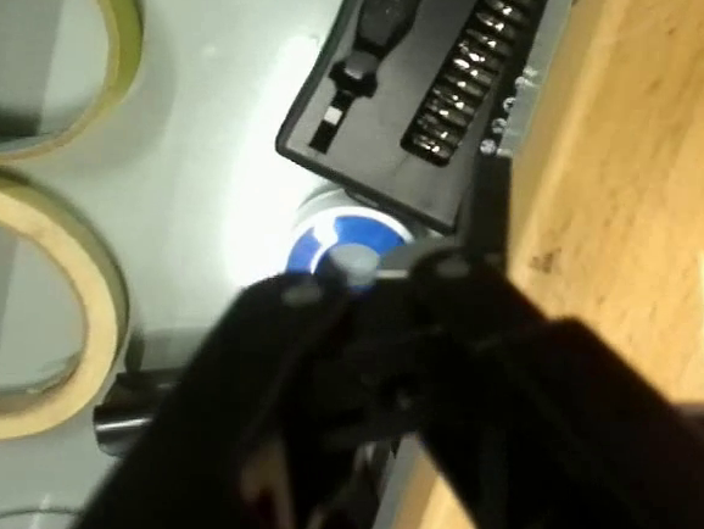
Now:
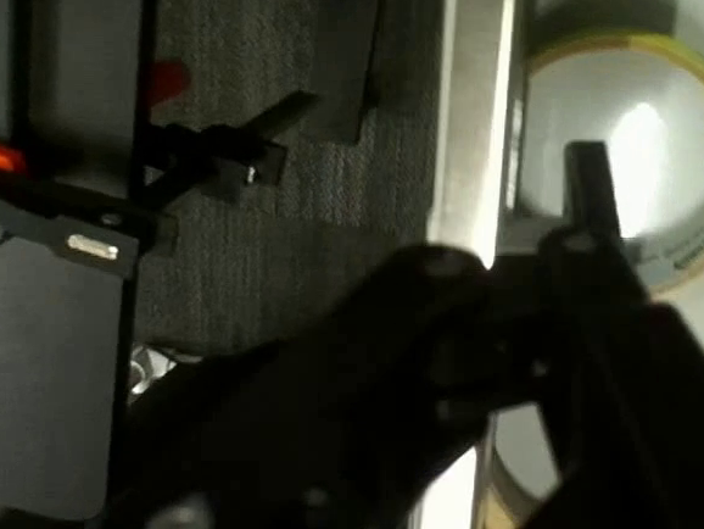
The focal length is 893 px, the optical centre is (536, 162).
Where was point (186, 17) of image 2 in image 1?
out of view
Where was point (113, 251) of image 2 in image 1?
out of view
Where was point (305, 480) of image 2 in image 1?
on the gripper
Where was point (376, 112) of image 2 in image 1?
hidden
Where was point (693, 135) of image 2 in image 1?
[93, 19]
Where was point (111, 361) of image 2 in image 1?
out of view
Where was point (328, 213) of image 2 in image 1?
out of view
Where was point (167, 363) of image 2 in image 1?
out of view
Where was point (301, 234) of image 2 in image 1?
out of view
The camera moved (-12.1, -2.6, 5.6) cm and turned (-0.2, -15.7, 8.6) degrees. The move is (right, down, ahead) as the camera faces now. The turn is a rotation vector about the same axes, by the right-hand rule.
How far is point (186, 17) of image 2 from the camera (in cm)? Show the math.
Same point in image 1: out of view, so can't triangulate
Estimated depth: about 111.1 cm
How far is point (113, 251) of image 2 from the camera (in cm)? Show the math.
Same point in image 1: out of view, so can't triangulate
Estimated depth: about 34.5 cm
